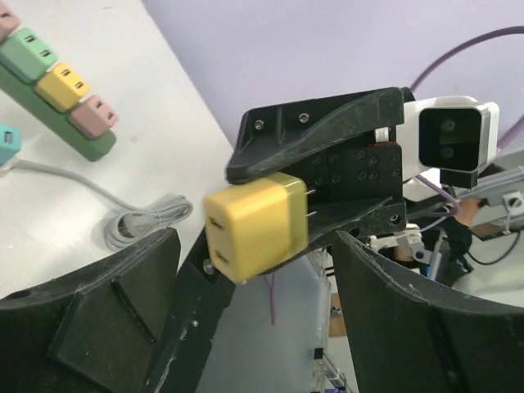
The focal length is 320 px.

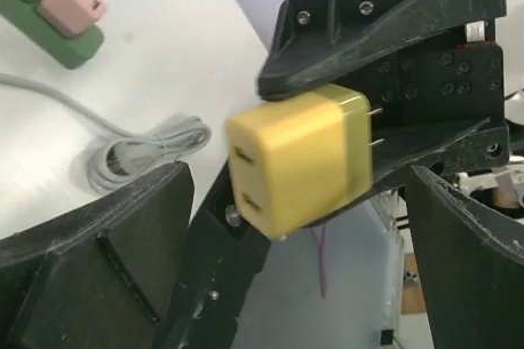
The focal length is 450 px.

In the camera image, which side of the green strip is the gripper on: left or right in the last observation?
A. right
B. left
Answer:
A.
